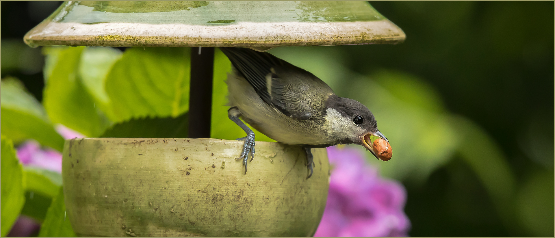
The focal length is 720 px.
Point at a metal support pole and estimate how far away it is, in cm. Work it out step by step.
Location: (201, 91)
Endpoints: (199, 137), (203, 47)
Span in the image = √((203 − 199)² + (137 − 47)²) = 90 px
Actual span ≈ 4.3 cm
Depth = focal length × actual span / span in the image = 720 × 4.3 / 90 = 34.4 cm
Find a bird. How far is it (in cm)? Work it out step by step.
Location: (291, 107)
Endpoints: (228, 79), (389, 157)
Span in the image = √((389 − 228)² + (157 − 79)²) = 179 px
Actual span ≈ 8.0 cm
Depth = focal length × actual span / span in the image = 720 × 8.0 / 179 = 32.2 cm
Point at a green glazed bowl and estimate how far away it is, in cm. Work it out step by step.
Location: (191, 189)
Endpoints: (64, 185), (326, 193)
Span in the image = √((326 − 64)² + (193 − 185)²) = 262 px
Actual span ≈ 10.9 cm
Depth = focal length × actual span / span in the image = 720 × 10.9 / 262 = 30.0 cm
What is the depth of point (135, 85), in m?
0.411
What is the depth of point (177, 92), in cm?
41.3
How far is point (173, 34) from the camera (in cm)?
27.1
